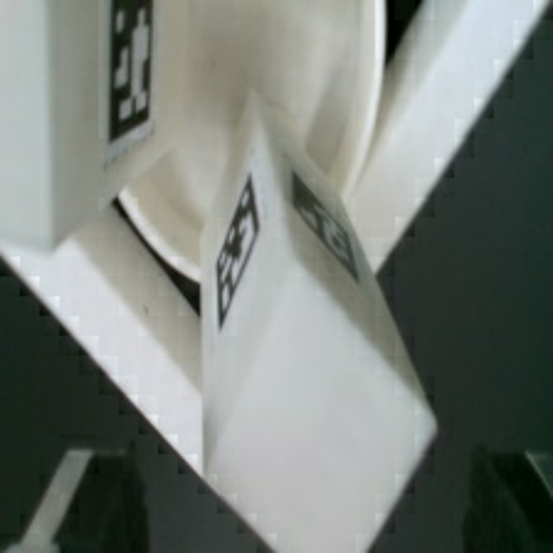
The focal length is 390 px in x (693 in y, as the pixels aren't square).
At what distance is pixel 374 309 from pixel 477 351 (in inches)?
5.53

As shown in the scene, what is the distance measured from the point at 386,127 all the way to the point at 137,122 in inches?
3.34

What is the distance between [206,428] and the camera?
0.290ft

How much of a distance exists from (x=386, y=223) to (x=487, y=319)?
0.283 feet

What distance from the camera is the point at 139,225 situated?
14.1cm

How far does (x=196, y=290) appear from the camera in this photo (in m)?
0.183

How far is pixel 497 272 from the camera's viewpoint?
191 millimetres

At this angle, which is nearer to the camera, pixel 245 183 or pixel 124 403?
pixel 245 183

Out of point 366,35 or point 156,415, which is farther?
point 156,415

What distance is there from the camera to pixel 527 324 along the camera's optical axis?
0.654 ft

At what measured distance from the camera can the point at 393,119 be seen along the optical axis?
0.456ft

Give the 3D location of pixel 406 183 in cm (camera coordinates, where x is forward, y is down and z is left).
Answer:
(14.2, -1.8, -4.6)

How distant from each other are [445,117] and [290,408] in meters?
0.093

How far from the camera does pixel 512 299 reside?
0.195 meters

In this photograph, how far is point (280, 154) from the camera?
0.345 ft

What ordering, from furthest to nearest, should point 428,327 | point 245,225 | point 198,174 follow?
point 428,327
point 198,174
point 245,225

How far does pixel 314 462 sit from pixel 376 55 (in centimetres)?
8.4

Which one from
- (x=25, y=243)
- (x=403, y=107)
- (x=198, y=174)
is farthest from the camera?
(x=198, y=174)

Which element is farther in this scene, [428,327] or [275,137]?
[428,327]

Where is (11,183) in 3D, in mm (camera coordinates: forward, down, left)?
(74, -9, 51)

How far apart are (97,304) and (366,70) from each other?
0.367 ft

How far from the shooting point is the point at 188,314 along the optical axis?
18.1 cm

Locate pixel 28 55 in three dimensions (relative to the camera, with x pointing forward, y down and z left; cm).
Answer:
(6.9, -2.1, 4.4)
